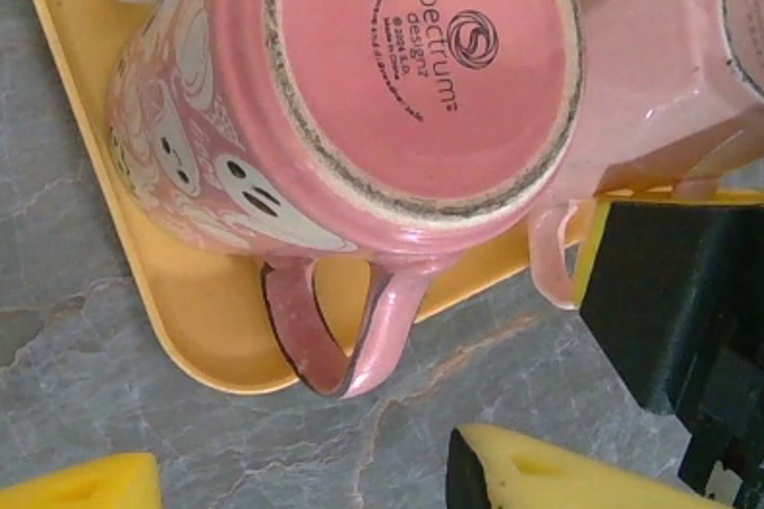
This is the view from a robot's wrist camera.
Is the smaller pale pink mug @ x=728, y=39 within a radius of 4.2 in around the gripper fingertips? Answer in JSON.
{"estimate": false}

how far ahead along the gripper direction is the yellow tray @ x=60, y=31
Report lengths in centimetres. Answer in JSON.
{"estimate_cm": 16.0}

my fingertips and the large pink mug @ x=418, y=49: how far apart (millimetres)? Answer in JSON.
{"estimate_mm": 87}

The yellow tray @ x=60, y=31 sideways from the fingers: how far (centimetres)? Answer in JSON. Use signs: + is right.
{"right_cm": -7.5}

